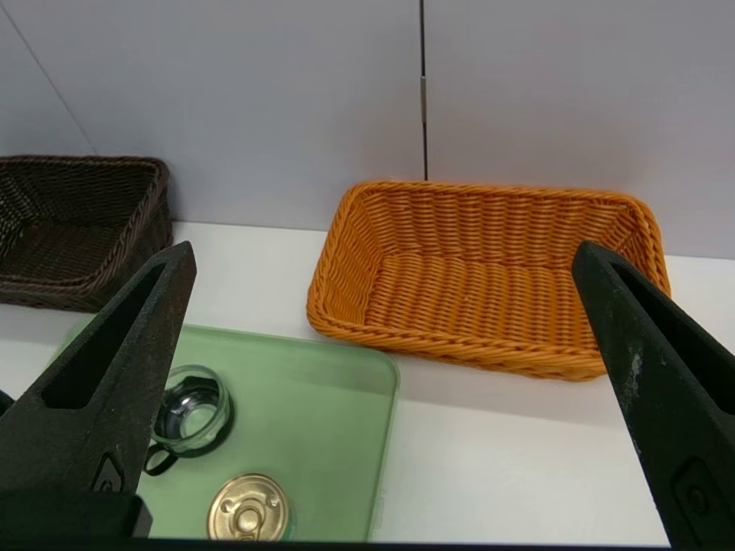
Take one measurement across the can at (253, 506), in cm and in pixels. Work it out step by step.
Physical size ≈ 6.3 cm
Opposite edges: (210, 505), (288, 507)
Size in pixels = √((288 - 210)² + (507 - 505)²) = 78 px
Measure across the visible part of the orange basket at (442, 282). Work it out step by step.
Physical size ≈ 18.3 cm
Opposite edges: (481, 367), (498, 187)
Size in pixels = √((498 - 481)² + (367 - 187)²) = 181 px
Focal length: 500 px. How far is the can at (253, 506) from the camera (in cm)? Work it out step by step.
Distance from the camera = focal length · physical size / size in pixels = 500 · 6.3 / 78 = 40.4 cm
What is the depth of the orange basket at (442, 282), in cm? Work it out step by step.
Distance from the camera = focal length · physical size / size in pixels = 500 · 18.3 / 181 = 50.6 cm
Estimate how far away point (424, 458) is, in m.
0.429
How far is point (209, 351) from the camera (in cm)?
53.2
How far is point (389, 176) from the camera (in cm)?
53.7
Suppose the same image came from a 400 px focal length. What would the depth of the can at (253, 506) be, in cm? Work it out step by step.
Distance from the camera = focal length · physical size / size in pixels = 400 · 6.3 / 78 = 32.3 cm
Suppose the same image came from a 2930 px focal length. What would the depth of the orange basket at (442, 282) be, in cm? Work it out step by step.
Distance from the camera = focal length · physical size / size in pixels = 2930 · 18.3 / 181 = 296.2 cm
